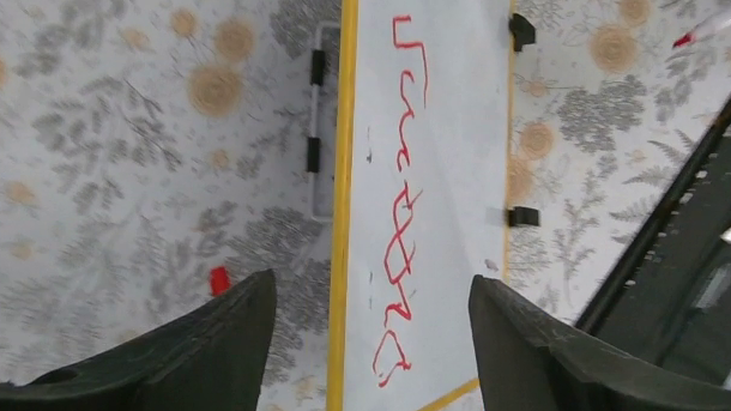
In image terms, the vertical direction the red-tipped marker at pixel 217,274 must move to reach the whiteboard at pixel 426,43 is up.
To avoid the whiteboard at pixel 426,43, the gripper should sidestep left.
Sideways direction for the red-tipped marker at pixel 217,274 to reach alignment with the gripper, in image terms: right.
